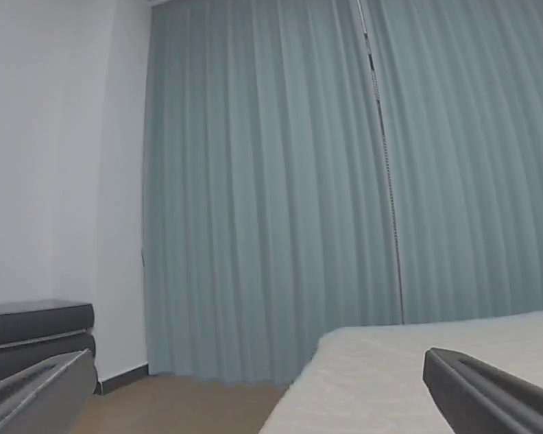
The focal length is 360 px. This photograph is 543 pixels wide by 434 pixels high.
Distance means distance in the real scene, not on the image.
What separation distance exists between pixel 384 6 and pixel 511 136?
1.142 m

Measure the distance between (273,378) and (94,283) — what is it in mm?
1201

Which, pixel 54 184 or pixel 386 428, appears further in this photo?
pixel 54 184

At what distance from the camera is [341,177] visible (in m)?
2.035

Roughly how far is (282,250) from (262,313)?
0.398 metres

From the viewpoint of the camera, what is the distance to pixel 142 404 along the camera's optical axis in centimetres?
178.3

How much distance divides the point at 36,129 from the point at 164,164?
2.935ft

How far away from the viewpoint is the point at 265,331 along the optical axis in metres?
2.094

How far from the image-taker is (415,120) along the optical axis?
6.321ft

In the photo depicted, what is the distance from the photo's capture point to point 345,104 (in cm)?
206.3

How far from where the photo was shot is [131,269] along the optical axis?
226.6 centimetres

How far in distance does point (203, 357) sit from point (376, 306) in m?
1.117

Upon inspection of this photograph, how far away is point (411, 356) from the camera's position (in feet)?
3.581

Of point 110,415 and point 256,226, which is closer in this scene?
point 110,415

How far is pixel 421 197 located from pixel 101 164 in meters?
1.913

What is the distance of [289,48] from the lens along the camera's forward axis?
87.05 inches

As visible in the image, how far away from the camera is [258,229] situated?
2.161m

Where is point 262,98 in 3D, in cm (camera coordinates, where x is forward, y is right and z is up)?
(223.4, -5.3, 77.0)

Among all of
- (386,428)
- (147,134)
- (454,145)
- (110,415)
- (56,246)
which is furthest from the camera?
(147,134)

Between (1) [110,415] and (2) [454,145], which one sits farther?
(2) [454,145]

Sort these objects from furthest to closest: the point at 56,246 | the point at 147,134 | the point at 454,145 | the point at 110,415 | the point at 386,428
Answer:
the point at 147,134 → the point at 56,246 → the point at 454,145 → the point at 110,415 → the point at 386,428

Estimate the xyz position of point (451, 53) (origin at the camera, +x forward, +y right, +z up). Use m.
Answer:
(1.886, 1.101, 0.965)

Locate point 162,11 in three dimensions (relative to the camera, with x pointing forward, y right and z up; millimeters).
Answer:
(2601, -912, 1713)
